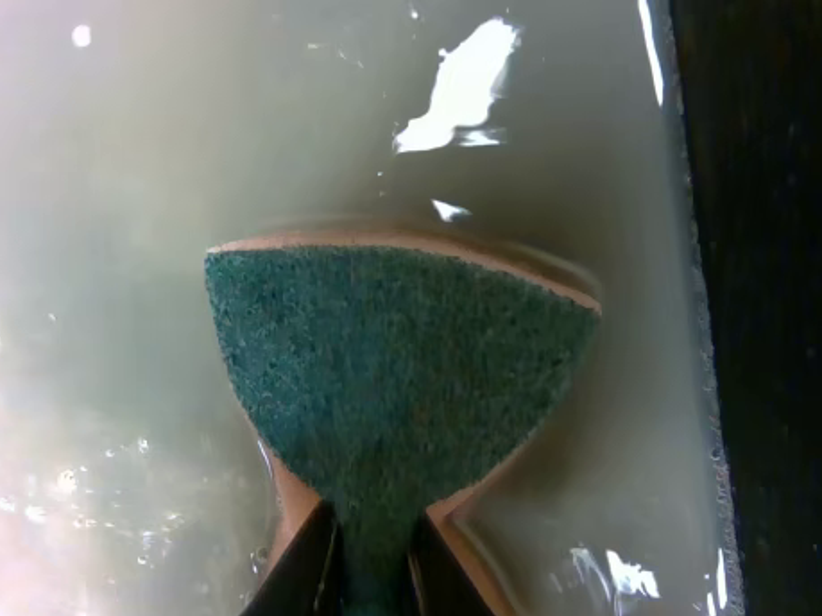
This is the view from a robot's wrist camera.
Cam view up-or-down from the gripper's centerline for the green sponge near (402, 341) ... up
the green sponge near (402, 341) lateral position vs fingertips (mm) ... right by 5
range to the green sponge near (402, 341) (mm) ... 85
